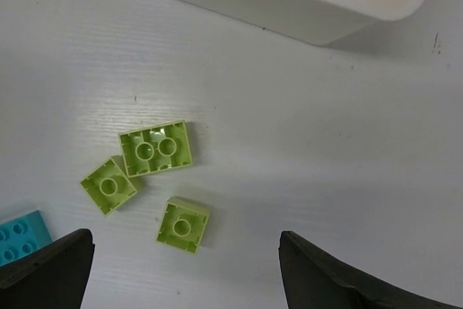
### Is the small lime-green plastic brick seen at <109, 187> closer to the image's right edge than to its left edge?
no

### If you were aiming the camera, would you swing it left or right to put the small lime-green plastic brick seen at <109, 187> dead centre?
left

